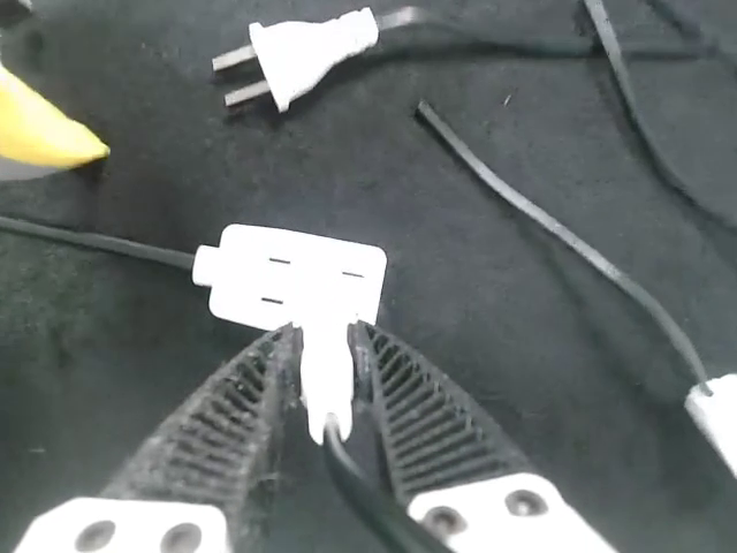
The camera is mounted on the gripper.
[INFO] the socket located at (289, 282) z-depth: 0.159 meters
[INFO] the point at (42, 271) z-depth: 0.163 meters
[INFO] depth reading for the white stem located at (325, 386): 0.118 meters
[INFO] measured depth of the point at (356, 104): 0.177 meters
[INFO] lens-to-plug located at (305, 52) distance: 0.165 meters
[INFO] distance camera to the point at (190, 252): 0.169 meters
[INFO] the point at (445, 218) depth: 0.178 meters
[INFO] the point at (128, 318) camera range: 0.166 meters
